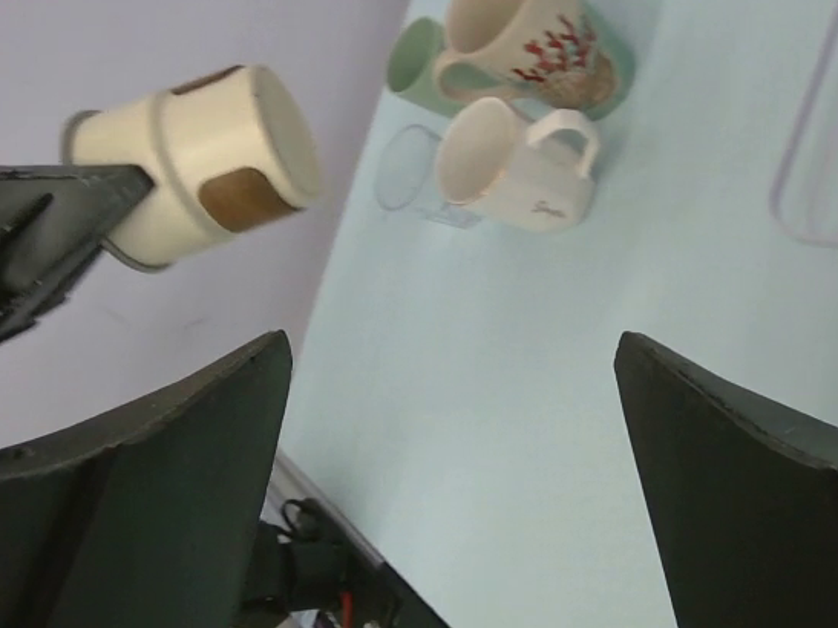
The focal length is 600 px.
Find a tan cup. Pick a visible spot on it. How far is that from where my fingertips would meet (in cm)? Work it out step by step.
Where the fingertips would meet: at (452, 344), depth ≈ 14.9 cm
Tan cup: at (224, 143), depth ≈ 24.4 cm
Forward = object depth − fingertip depth = 24.4 − 14.9 = 9.5 cm
Right of the fingertips ≈ -9.4 cm
Down from the fingertips ≈ -7.1 cm
Total distance = √(forward² + right² + down²) = √(9.5² + (-9.4)² + (-7.1)²) = 15.1 cm
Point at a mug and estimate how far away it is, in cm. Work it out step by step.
Location: (486, 164)
Edge pixels: (438, 152), (591, 176)
Span in pixels = √((591 − 438)² + (176 − 152)²) = 155 px
True span ≈ 11.9 cm
Depth = focal length × true span ÷ span in pixels = 600 × 11.9 ÷ 155 = 46.1 cm
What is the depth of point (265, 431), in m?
0.130
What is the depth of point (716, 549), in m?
0.094
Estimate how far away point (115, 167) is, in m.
0.238
